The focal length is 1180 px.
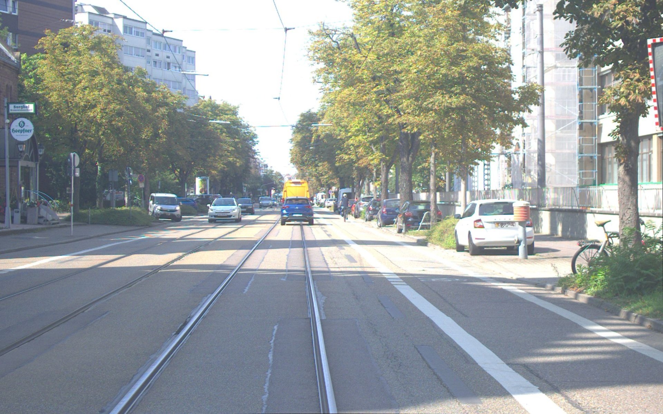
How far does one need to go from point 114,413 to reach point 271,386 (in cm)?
158

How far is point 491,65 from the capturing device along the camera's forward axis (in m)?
35.8

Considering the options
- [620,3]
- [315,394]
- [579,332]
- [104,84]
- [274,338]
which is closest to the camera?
[315,394]

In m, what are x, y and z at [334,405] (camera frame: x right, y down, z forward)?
(0.04, 1.48, 8.69)

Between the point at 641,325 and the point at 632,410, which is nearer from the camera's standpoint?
the point at 632,410

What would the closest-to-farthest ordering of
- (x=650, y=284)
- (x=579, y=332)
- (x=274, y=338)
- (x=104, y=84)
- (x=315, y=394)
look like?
(x=315, y=394) → (x=274, y=338) → (x=579, y=332) → (x=650, y=284) → (x=104, y=84)

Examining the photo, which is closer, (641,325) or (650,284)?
(641,325)

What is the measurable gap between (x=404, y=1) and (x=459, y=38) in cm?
1784

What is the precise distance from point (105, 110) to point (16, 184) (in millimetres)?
8962

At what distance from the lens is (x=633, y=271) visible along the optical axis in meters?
16.4

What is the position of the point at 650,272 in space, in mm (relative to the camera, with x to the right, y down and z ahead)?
(4422, 951, 16278)

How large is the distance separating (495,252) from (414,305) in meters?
15.7

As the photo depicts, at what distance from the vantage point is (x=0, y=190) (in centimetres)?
5582

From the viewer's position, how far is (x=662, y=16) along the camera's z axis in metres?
17.9

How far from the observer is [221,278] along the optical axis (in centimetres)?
2100

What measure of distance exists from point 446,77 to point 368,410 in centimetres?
2858

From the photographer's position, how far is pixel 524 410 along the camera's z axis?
844 centimetres

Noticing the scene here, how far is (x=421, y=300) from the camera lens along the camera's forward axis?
1717 cm

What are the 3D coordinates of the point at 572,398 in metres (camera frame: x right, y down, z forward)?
(1.84, 1.47, 8.97)

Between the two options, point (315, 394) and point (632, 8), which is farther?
point (632, 8)

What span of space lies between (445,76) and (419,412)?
29.0 metres

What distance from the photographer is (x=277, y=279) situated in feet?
68.8

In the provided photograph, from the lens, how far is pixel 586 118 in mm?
70029
